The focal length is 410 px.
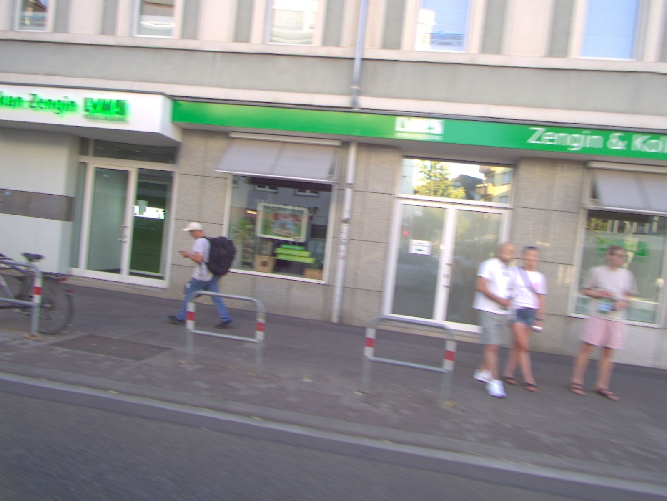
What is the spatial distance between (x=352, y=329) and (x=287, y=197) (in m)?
9.75

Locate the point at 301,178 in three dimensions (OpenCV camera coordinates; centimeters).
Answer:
(-54, -119, 721)

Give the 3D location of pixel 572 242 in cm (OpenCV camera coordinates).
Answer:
(412, -13, 686)

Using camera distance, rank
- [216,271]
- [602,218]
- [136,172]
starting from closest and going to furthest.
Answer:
[216,271], [136,172], [602,218]

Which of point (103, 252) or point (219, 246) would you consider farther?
point (103, 252)

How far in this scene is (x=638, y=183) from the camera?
21.2ft

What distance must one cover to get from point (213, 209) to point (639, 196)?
7467 mm

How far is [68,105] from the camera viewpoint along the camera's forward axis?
317 inches

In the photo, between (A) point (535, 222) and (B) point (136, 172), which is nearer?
(A) point (535, 222)

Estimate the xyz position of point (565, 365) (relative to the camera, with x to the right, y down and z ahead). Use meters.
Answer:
(3.63, 1.73, 6.18)

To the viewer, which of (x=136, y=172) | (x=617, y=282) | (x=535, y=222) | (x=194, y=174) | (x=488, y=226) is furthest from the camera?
(x=136, y=172)

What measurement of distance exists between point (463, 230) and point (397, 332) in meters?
2.22

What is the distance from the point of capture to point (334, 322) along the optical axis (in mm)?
7547

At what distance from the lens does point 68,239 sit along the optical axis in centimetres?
918

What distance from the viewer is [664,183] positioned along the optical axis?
638 centimetres

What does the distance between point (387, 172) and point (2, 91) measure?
297 inches

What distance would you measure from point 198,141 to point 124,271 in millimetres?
3149

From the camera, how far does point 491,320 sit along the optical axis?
195 inches

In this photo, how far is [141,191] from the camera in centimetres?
1061

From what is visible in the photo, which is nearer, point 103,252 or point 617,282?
point 617,282

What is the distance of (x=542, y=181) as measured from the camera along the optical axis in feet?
22.8

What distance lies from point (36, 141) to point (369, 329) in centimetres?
799

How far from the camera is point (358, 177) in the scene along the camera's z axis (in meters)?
7.63
